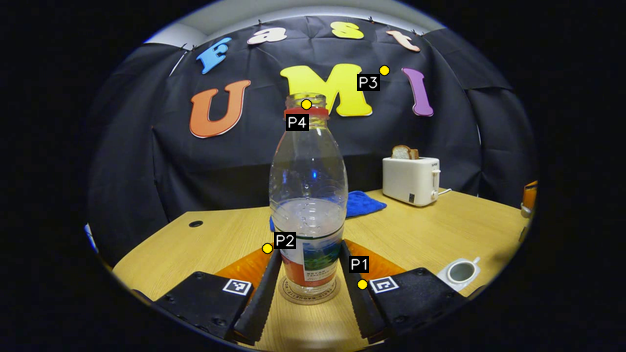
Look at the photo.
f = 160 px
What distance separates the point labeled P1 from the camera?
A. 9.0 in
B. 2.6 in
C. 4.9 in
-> B
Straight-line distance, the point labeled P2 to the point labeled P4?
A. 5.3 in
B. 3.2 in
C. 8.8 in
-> A
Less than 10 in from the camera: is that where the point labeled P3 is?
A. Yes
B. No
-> B
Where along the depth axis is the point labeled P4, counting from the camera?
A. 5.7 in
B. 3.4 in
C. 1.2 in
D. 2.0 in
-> B
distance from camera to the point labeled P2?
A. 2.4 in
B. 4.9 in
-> B
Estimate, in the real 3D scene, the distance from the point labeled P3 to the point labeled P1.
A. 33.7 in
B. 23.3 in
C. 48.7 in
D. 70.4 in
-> A
